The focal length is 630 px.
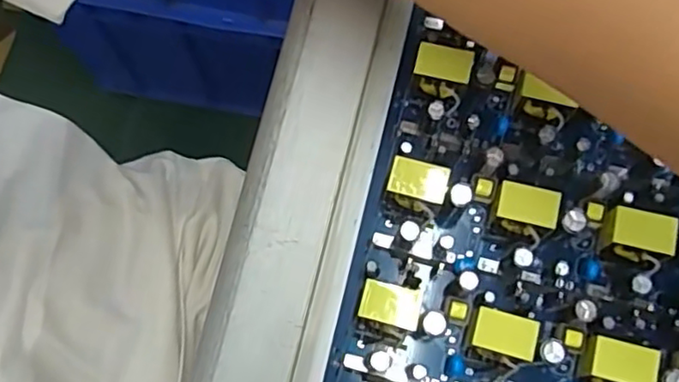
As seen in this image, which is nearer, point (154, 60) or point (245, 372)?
point (245, 372)

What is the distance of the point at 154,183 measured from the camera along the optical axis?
410mm

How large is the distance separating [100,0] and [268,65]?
22.8cm

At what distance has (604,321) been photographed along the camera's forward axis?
0.233m

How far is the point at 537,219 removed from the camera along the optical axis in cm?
23.8

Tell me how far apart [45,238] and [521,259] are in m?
0.259

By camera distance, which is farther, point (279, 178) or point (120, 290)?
point (120, 290)

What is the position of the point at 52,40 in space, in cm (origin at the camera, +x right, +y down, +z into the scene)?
(-44.4, -22.9, 96.1)

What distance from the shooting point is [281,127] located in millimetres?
252

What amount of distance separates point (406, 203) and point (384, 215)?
0.014m

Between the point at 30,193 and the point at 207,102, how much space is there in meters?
0.706

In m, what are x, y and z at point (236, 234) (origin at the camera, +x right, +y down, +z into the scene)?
(-0.040, 0.017, 0.240)

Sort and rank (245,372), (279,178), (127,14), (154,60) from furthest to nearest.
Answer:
(154,60)
(127,14)
(279,178)
(245,372)

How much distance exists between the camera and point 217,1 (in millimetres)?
760

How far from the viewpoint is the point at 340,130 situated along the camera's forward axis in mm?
254

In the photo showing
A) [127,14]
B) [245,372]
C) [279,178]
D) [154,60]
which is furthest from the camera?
[154,60]

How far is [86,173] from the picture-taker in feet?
1.288

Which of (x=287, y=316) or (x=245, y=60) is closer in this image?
(x=287, y=316)

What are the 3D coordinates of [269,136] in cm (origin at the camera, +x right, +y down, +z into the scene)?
(-2.8, -2.1, 25.0)

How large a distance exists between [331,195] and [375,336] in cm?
5.7

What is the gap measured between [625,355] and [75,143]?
34.1cm

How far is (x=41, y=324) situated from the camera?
333mm

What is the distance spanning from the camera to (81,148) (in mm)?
407
